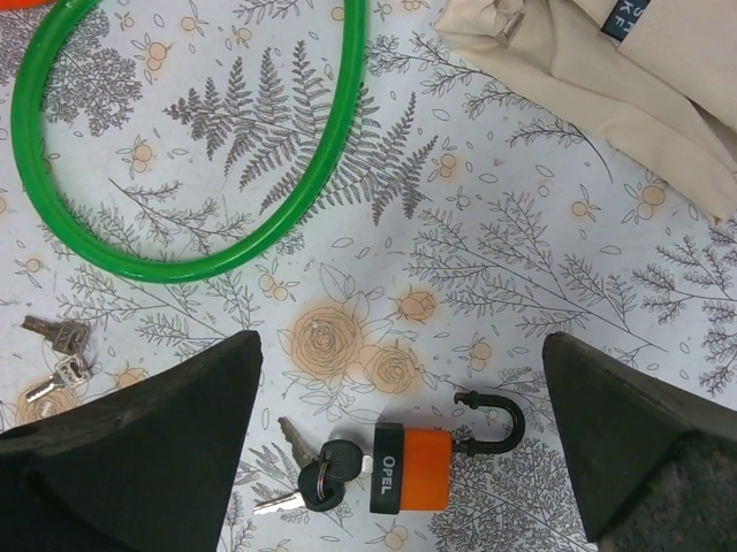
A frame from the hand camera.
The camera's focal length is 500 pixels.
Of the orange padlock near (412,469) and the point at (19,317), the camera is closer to the orange padlock near (412,469).
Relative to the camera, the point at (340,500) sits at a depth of twenty-eight centimetres.
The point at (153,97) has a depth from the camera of thirty centimetres.
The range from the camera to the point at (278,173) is twenty-nine centimetres.
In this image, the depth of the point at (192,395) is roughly eleven centimetres.
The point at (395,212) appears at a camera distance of twenty-eight centimetres.
